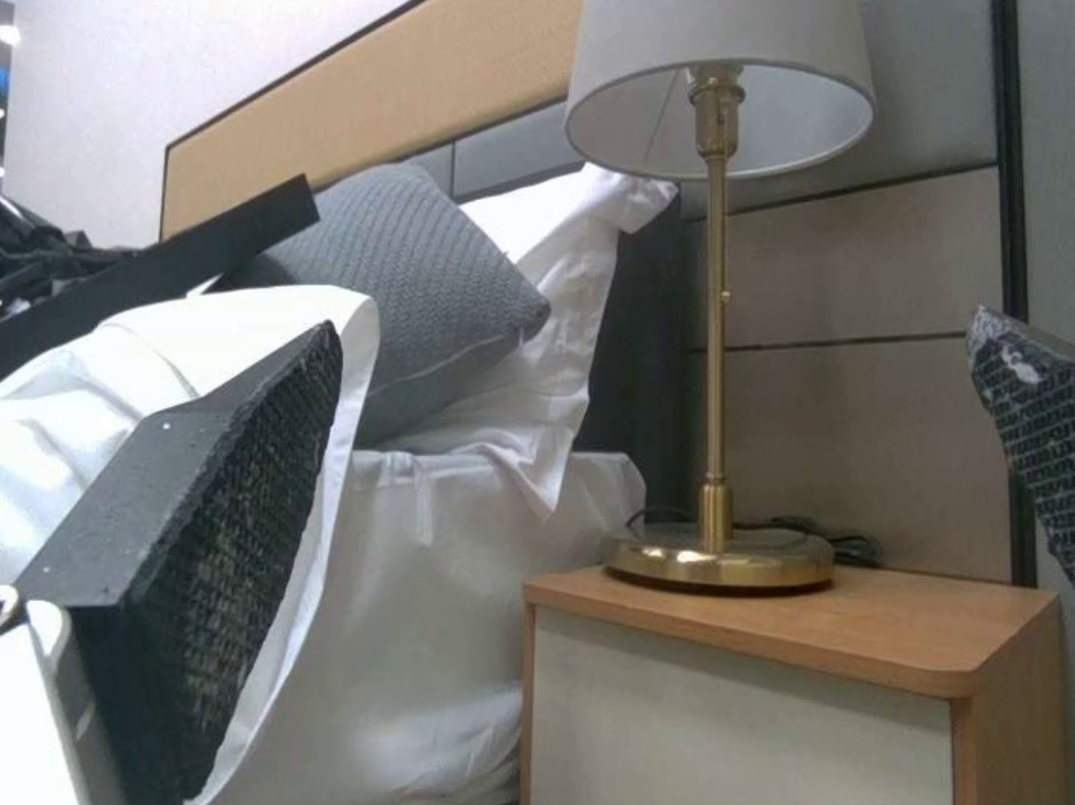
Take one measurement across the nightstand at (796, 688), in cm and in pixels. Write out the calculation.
True size ≈ 44.6 cm
Edge pixels: (524, 695), (1062, 683)
Size in the image = √((1062 − 524)² + (695 − 683)²) = 538 px
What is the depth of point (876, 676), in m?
0.459
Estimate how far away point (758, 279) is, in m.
0.839
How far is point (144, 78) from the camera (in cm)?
229.8
